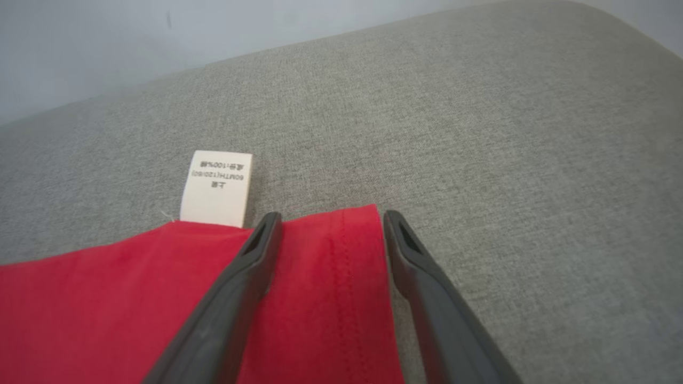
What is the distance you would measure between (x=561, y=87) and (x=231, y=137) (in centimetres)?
23.9

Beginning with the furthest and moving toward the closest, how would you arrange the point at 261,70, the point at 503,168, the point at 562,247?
1. the point at 261,70
2. the point at 503,168
3. the point at 562,247

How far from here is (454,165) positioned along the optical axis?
0.484 ft

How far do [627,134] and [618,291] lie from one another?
11.3 cm

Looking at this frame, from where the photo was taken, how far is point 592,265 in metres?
0.114

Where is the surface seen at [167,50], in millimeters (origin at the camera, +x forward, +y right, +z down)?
(320, -218, -173)

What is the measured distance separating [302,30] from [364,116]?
9.31 inches

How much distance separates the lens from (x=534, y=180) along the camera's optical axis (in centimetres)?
14.2

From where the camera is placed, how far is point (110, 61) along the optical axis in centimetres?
31.3

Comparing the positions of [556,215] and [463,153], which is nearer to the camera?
[556,215]

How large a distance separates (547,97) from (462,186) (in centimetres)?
11.4

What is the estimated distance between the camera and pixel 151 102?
0.204 meters

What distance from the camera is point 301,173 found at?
0.147 metres

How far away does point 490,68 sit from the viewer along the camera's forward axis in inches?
8.23

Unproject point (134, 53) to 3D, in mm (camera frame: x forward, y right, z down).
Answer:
(314, -257, -168)

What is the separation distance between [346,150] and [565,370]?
13.6 centimetres

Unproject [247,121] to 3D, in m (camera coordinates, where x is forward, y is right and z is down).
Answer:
(0.179, -0.065, -0.046)

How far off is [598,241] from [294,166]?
158 millimetres

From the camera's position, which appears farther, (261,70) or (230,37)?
(230,37)

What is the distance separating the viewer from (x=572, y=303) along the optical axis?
105 millimetres

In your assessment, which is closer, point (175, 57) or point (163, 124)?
point (163, 124)

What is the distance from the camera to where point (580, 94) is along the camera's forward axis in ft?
0.591

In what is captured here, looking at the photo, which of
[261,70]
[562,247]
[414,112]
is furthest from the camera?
[261,70]
